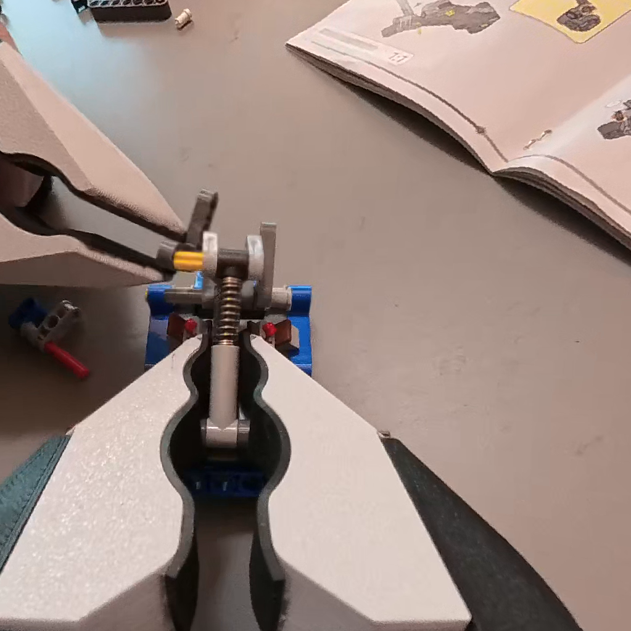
the spot at pixel (218,615) depth (centimeters) = 13
the spot at pixel (418,626) depth (centimeters) = 6
the spot at pixel (18,557) depth (centimeters) = 6
the spot at pixel (13,308) depth (centimeters) = 20
the spot at pixel (436,162) depth (centimeters) = 22
